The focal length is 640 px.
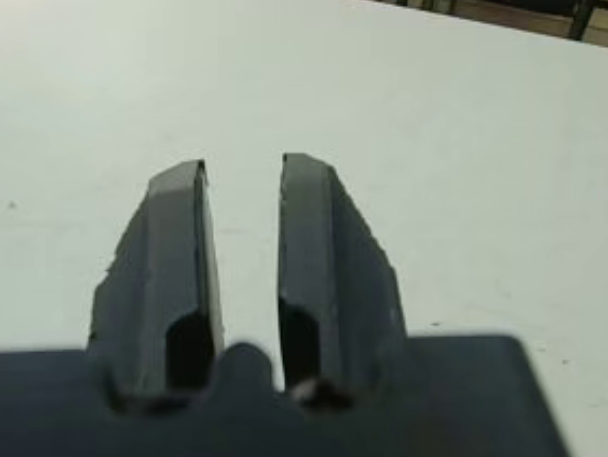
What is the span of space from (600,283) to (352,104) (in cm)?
18.6

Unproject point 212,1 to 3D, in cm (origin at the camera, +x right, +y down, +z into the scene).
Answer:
(-8.1, -20.2, 55.7)

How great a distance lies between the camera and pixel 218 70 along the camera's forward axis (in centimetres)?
42.9

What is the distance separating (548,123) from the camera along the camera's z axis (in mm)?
425

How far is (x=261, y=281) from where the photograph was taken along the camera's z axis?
0.255 meters

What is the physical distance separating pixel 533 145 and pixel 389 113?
0.088 meters

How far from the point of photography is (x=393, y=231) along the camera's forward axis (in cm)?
29.7

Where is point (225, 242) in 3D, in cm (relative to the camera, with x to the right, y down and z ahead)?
(-3.4, 0.6, 27.2)

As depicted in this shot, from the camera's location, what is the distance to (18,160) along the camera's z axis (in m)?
0.303

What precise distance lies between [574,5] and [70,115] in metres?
2.229

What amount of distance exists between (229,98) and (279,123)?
0.143 ft

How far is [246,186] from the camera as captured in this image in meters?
0.312

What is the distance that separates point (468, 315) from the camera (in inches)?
10.05

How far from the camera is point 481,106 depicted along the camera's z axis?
0.436 metres

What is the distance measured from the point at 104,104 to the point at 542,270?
251mm

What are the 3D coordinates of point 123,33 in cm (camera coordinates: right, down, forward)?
(-13.5, -14.6, 46.5)

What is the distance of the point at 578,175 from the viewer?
369 millimetres
